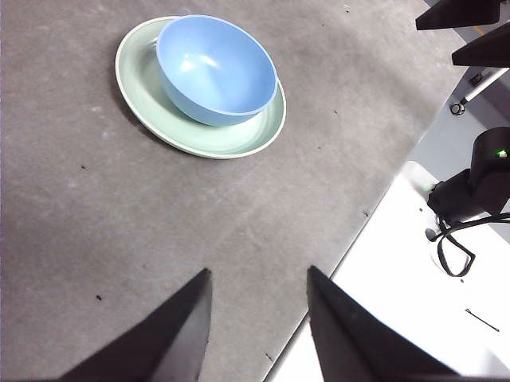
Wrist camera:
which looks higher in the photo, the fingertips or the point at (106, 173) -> The point at (106, 173) is higher in the photo.
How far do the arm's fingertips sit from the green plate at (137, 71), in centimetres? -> roughly 35.5 centimetres
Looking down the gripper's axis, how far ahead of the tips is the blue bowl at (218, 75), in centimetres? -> That'd be 36.9 centimetres.
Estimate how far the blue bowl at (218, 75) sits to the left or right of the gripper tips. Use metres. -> It comes to 0.054 metres to the left.
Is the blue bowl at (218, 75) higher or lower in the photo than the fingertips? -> The blue bowl at (218, 75) is higher in the photo.
